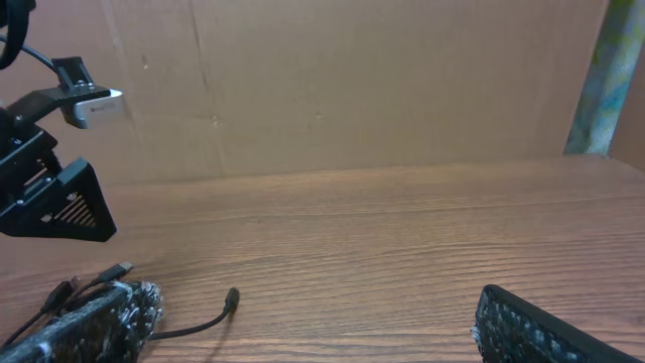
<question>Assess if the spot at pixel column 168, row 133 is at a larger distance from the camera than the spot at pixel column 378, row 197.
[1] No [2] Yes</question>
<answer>[2] Yes</answer>
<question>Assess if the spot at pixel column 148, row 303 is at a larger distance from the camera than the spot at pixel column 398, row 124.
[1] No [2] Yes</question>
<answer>[1] No</answer>
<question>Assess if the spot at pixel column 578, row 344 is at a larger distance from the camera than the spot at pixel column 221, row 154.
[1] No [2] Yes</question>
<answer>[1] No</answer>
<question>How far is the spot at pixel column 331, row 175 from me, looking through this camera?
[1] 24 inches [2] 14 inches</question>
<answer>[1] 24 inches</answer>
